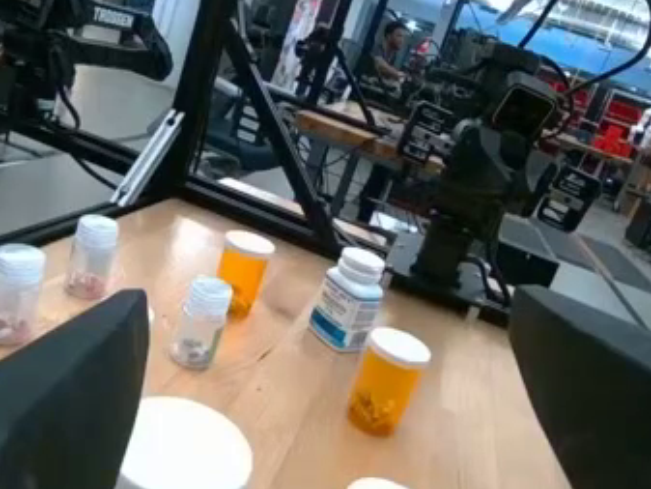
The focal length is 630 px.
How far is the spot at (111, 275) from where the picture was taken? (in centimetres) 55.3
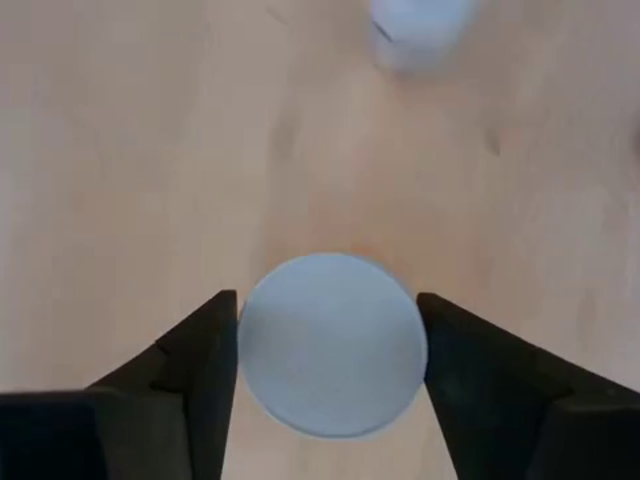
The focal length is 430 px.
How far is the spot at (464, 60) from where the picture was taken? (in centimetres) 17.9
